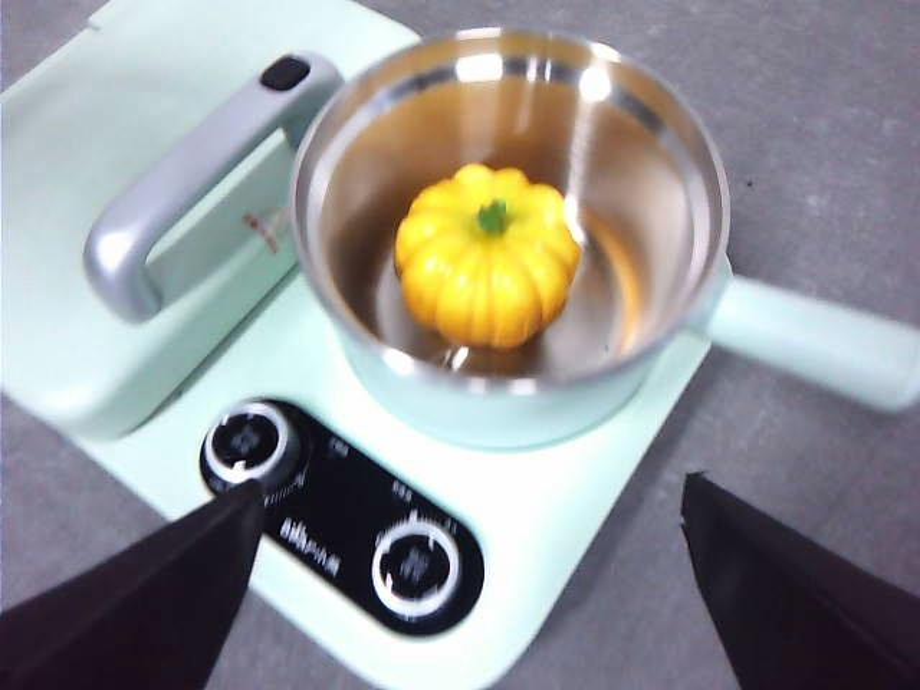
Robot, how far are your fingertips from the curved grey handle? 0.193 m.
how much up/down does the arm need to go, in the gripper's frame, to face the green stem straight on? Up by 0.025 m.
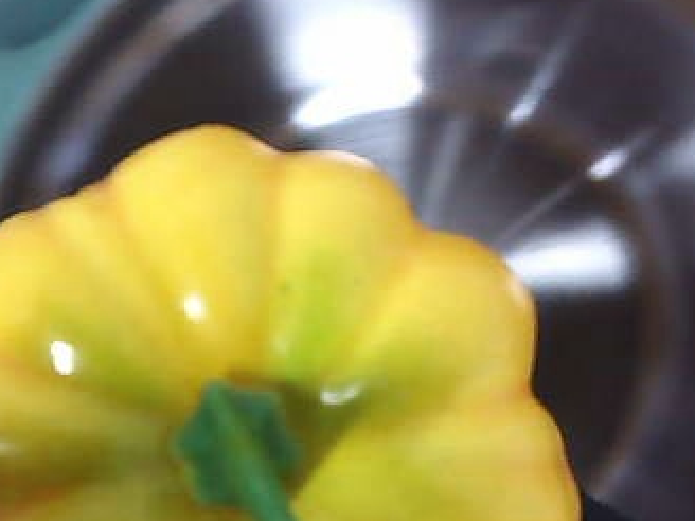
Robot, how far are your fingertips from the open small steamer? 0.110 m.
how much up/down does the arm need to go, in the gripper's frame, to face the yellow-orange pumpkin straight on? Up by 0.028 m.
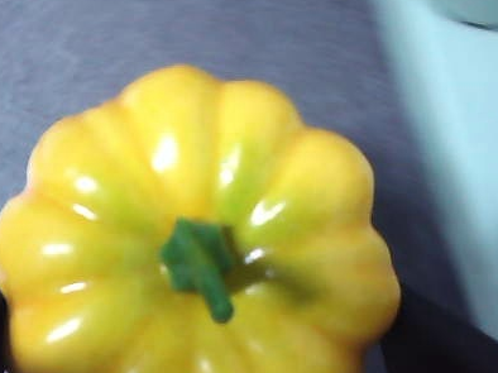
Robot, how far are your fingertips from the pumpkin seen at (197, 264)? 0.043 m.
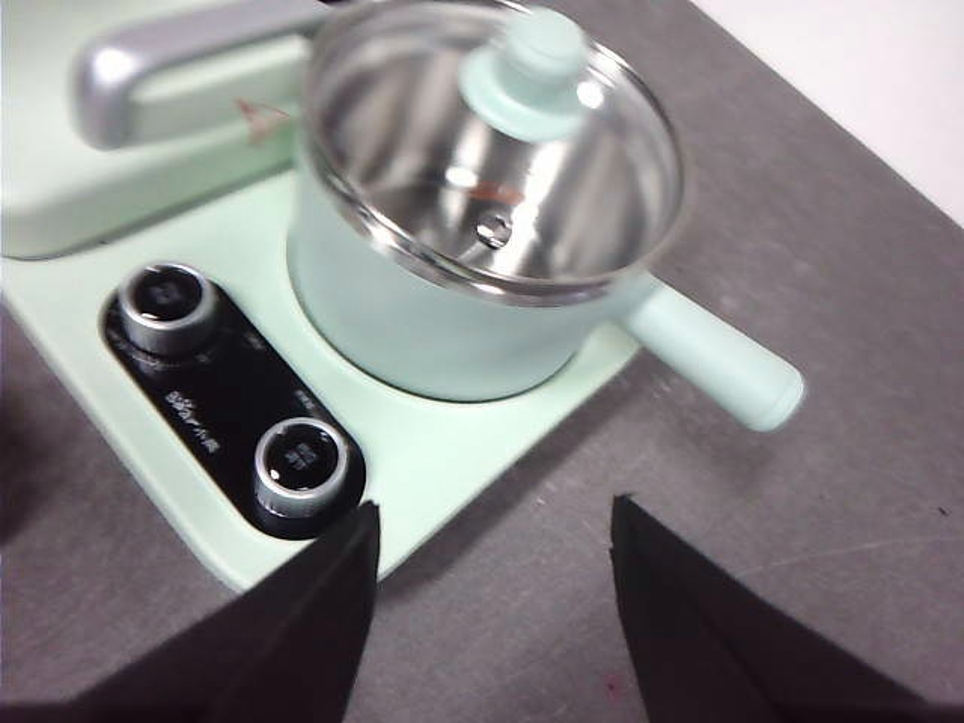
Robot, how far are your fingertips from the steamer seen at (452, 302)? 0.130 m.
